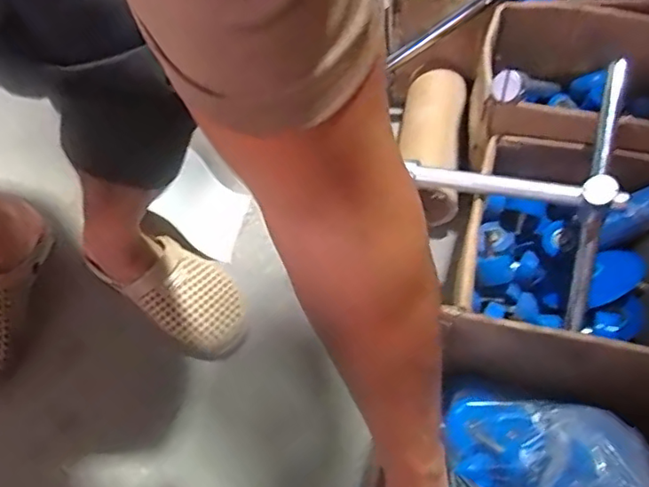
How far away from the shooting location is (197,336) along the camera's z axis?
2.376 feet

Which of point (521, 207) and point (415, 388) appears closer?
point (415, 388)

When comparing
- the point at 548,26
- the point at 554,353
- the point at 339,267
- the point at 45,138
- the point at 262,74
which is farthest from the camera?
the point at 45,138

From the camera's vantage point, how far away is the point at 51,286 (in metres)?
0.81

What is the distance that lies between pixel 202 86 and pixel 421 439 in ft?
0.89

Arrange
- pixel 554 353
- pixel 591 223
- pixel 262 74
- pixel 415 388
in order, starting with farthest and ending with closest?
1. pixel 591 223
2. pixel 554 353
3. pixel 415 388
4. pixel 262 74

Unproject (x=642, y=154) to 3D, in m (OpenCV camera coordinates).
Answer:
(0.395, -0.111, 0.717)

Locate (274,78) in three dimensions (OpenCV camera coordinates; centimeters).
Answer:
(-1.7, -5.6, 20.3)

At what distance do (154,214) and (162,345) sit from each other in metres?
0.19

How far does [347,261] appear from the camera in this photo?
0.30 m

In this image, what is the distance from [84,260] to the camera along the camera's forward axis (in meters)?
0.83

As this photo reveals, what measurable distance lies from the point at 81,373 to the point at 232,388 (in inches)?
8.49

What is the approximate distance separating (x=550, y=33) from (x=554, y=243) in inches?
14.26

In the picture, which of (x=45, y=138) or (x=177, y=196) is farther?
(x=45, y=138)

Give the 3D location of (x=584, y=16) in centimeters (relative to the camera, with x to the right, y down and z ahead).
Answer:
(38.7, -33.8, 86.2)

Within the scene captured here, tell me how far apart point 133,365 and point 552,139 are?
0.63m

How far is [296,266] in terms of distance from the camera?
0.32m

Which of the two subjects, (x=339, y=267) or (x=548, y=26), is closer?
(x=339, y=267)

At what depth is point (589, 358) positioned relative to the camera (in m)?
0.53

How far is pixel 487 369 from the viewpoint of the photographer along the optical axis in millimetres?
592

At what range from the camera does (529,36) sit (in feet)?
3.00

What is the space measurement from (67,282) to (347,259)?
63.0 centimetres

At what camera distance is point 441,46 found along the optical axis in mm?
928
